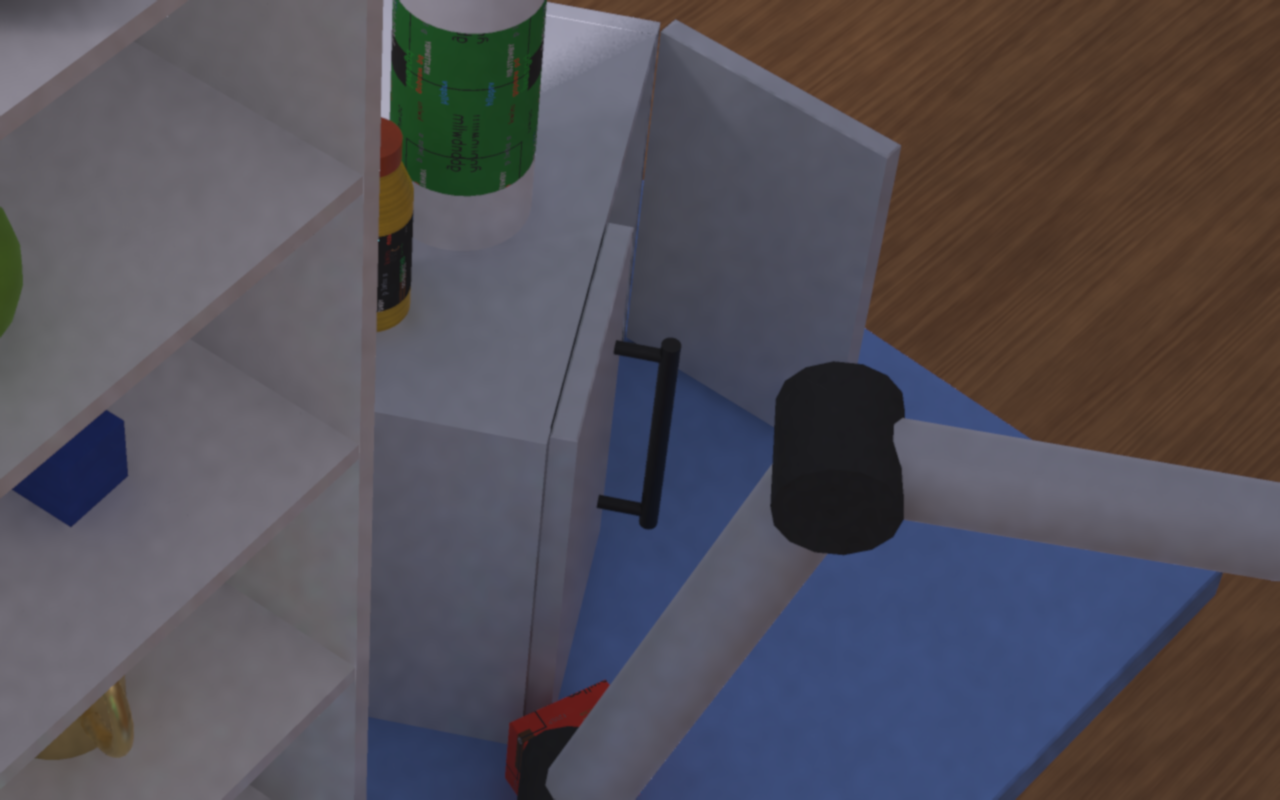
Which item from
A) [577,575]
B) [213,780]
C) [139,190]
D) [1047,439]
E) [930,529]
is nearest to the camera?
[139,190]

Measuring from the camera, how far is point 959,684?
171.1 cm

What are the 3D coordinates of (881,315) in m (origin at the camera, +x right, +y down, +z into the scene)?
(0.254, -0.089, 3.132)

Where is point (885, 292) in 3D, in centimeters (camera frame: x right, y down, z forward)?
(26.0, -11.4, 315.5)

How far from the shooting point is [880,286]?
3160 mm

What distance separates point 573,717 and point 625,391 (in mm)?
293

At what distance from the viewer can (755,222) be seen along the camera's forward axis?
1.72m

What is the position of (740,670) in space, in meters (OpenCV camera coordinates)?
(0.058, 0.155, 1.705)

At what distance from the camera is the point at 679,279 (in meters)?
1.80

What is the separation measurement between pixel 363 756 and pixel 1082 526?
426mm

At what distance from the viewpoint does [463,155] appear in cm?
149.8

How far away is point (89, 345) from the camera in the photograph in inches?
44.92

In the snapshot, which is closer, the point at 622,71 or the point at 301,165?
the point at 301,165

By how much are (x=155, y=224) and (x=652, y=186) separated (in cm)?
61.3

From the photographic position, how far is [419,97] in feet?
4.85

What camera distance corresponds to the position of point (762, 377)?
180.5 centimetres

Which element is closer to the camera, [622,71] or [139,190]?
[139,190]

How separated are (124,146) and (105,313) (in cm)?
9.3

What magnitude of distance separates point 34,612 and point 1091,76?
2.33 meters

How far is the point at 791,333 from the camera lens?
1763 mm

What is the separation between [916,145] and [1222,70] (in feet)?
1.30

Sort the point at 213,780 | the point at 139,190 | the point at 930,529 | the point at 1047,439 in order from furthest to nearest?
the point at 1047,439
the point at 930,529
the point at 213,780
the point at 139,190

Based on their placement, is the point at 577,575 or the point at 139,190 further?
the point at 577,575
